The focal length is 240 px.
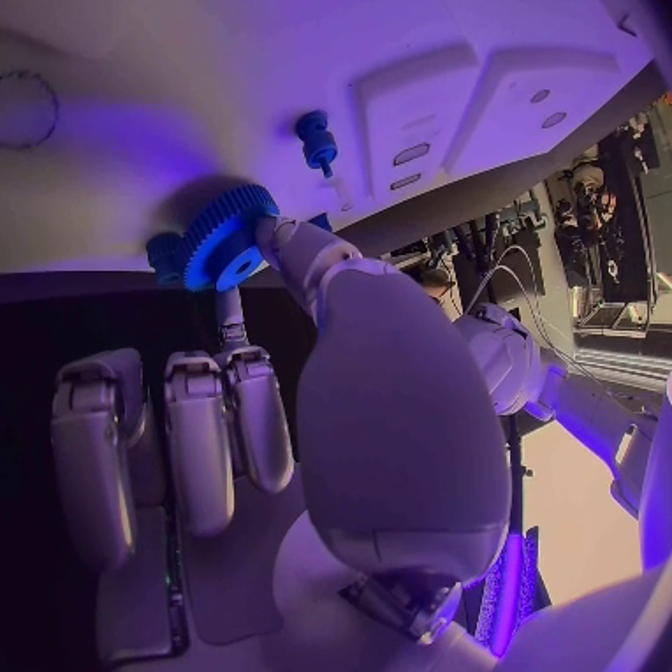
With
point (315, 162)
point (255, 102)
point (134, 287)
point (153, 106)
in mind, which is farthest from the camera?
point (134, 287)

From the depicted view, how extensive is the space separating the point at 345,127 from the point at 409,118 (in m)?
0.030

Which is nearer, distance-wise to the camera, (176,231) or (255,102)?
(255,102)

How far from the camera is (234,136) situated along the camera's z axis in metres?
0.074

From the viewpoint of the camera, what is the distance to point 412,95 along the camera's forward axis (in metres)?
0.078

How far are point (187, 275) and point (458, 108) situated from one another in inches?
6.12

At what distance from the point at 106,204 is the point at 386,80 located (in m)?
0.122

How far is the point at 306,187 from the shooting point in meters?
0.138

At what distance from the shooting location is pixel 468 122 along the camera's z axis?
0.109 meters

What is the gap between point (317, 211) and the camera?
18.2 cm

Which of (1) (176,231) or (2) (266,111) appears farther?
(1) (176,231)

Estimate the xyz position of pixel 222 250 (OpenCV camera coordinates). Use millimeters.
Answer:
(-55, -34, 105)

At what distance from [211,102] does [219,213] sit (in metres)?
0.045

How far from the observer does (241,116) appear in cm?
6.7

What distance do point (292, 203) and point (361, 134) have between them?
0.214ft

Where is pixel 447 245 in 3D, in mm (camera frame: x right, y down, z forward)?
(619, -386, 1210)

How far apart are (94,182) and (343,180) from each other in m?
0.140

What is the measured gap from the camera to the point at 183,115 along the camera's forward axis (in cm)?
5.3

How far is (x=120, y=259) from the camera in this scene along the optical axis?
0.337 ft

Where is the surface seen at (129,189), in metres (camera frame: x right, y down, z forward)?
(-0.082, -0.049, 0.066)

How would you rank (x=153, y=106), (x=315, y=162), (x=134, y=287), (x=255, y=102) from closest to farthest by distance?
(x=153, y=106) → (x=255, y=102) → (x=315, y=162) → (x=134, y=287)

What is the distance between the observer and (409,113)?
0.089 metres

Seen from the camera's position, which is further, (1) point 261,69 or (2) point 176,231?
(2) point 176,231
